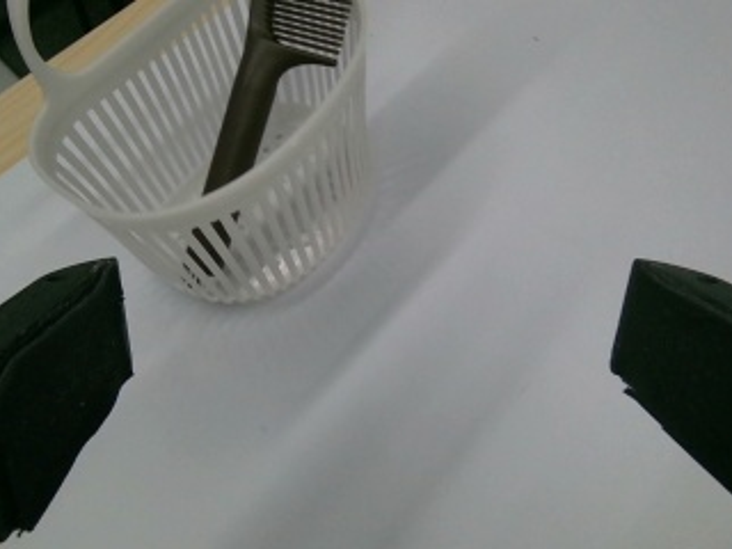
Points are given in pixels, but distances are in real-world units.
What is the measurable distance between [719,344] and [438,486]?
0.474ft

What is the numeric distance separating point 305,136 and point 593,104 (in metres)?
0.193

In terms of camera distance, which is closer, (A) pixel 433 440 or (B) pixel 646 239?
(A) pixel 433 440

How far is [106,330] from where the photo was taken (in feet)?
0.265

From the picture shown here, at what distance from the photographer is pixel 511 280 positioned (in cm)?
23.5

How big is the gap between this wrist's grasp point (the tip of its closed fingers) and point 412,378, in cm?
11.4

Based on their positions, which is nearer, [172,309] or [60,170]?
[60,170]

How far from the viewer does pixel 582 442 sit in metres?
0.202

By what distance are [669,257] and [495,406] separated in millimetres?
110

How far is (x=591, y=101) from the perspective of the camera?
0.282m

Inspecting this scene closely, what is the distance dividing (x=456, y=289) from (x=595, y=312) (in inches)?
2.42

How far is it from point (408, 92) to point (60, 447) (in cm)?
26.7

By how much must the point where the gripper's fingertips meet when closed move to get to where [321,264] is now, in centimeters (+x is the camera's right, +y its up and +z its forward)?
(-2.5, 0.7, 13.1)

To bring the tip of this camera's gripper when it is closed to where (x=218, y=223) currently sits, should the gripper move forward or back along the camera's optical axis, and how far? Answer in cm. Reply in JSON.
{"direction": "forward", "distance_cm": 7.3}

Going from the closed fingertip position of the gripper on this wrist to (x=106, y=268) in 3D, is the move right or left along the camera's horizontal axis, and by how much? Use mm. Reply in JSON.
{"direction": "left", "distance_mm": 48}

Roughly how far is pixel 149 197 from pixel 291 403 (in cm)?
12.1

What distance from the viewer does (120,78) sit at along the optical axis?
19.3 cm

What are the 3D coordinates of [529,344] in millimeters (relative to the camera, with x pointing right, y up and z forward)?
(71, -30, 221)

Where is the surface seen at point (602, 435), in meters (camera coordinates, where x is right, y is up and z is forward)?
(0.094, -0.064, 0.203)

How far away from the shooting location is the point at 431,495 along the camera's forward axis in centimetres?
19.5

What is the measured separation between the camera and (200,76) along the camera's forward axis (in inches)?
8.90

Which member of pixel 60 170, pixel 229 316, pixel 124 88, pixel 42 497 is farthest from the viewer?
pixel 229 316

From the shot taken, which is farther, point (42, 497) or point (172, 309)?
point (172, 309)

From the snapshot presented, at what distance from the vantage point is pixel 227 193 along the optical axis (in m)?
0.156

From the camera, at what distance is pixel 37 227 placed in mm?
266

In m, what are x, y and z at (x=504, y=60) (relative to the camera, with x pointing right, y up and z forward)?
(0.082, 0.127, 0.299)

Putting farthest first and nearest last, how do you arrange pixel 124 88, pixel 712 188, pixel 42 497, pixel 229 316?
pixel 712 188 → pixel 229 316 → pixel 124 88 → pixel 42 497
